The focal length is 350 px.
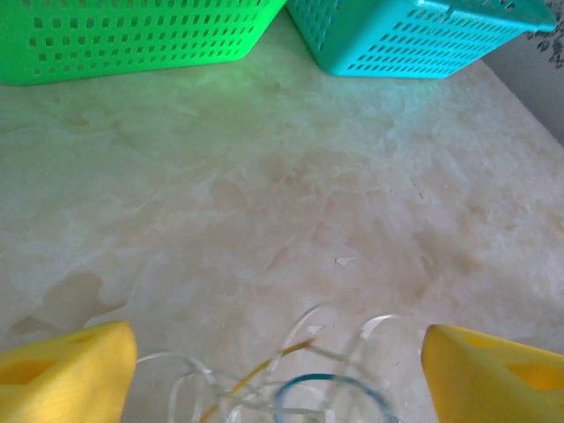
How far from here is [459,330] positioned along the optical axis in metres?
0.086

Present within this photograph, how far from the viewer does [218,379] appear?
17.0cm

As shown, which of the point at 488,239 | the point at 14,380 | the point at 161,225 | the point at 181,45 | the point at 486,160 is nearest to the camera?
the point at 14,380

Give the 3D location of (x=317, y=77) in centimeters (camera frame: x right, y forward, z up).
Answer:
(3.8, 31.7, 12.6)

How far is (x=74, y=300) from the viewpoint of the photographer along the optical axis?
0.526ft

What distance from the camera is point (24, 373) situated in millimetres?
73

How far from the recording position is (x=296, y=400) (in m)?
0.180

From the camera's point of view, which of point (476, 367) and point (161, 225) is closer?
point (476, 367)

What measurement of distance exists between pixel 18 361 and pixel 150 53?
19.4 centimetres

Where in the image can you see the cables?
(288,350)

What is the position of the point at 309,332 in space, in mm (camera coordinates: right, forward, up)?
(19, 200, -68)

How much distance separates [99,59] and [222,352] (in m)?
0.178

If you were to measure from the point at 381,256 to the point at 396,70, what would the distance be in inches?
8.00

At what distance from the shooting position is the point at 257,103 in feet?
0.883

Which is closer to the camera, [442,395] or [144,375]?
[442,395]

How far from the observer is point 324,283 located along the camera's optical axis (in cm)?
21.9

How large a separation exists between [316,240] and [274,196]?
4.1 cm

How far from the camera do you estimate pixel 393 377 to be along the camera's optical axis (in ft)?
0.683
